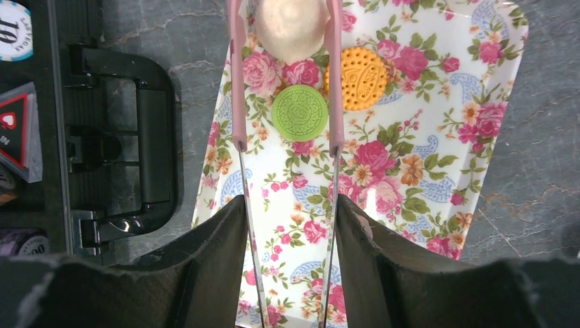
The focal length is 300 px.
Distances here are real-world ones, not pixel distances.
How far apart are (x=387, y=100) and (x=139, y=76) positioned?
0.624 feet

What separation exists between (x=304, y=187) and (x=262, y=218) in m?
0.044

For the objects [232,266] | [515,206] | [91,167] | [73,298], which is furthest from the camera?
[515,206]

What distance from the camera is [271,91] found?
23.6 centimetres

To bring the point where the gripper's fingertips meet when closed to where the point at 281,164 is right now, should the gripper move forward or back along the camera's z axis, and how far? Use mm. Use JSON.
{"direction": "forward", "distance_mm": 93}

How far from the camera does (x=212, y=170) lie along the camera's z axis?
24.0cm

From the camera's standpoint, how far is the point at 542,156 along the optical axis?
0.237 metres

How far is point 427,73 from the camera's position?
0.757 ft

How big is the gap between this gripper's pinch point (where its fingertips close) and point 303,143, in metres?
0.098

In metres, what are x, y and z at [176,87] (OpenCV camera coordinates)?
(-0.098, -0.065, 0.245)

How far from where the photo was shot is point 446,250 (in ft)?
0.780

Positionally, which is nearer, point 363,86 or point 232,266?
point 232,266

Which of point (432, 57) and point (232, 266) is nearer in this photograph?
point (232, 266)

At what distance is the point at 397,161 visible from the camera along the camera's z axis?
0.238 metres

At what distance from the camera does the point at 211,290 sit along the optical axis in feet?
0.264

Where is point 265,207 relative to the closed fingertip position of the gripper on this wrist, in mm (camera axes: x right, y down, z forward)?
(-23, 17, 97)

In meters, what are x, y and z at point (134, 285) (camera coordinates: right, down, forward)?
(-0.024, 0.018, 0.044)

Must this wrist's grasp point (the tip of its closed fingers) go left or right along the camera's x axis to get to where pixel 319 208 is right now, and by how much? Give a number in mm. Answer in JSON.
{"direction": "right", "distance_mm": 23}

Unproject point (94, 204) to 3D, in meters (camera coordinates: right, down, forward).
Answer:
(-0.150, 0.030, 0.220)

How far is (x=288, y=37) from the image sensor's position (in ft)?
0.709

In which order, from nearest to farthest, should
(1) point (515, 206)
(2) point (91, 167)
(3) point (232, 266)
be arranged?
(3) point (232, 266) → (2) point (91, 167) → (1) point (515, 206)

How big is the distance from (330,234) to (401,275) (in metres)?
0.192

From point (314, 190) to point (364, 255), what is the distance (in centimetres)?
15.9

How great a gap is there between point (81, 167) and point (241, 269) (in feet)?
0.529

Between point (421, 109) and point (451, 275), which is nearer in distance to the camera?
point (451, 275)

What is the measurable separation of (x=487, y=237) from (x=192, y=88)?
27.5 centimetres

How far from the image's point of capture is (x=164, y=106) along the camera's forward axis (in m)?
0.231
